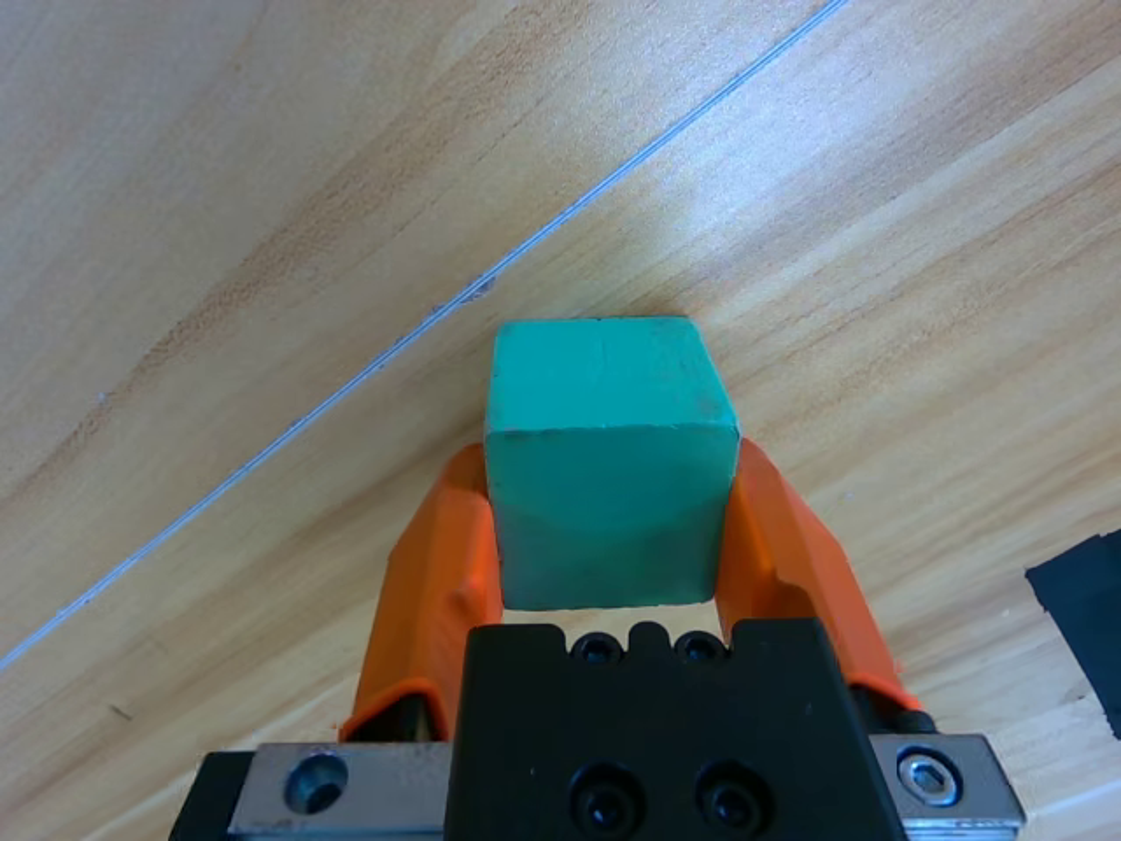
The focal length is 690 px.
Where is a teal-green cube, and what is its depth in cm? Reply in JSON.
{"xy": [613, 430], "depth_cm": 10.5}
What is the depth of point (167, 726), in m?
0.206
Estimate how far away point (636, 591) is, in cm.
12.5
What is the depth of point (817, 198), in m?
0.129
